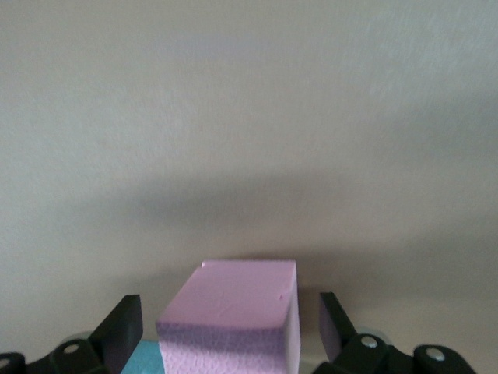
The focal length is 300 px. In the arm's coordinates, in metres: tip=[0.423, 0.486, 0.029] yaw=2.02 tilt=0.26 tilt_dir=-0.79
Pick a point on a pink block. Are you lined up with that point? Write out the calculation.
Pink block: pixel (234, 312)
Going straight down, the gripper lands at: (231, 298)
Error right in the picture ≈ 0.009 m
Error up in the picture ≈ 0.007 m (measured in the arm's xy plane; from this camera angle, the point appears below the landing spot)
Picture right, in the arm's axes = (cos(yaw), sin(yaw)) = (cos(2.02), sin(2.02)) = (-0.434, 0.901)
Picture up, in the arm's axes = (-sin(yaw), cos(yaw)) = (-0.901, -0.434)
Move = error right × picture right + error up × picture up = 0.009 × (-0.434, 0.901) + 0.007 × (-0.901, -0.434) = (-0.010, 0.005) m
Goal = tip + move = (0.423, 0.486) + (-0.010, 0.005) = (0.413, 0.491) m
Length of the move = √((-0.010)² + 0.005²) = 0.011 m
Lined up (within 0.02 m)? 0.011 < 0.02, so yes
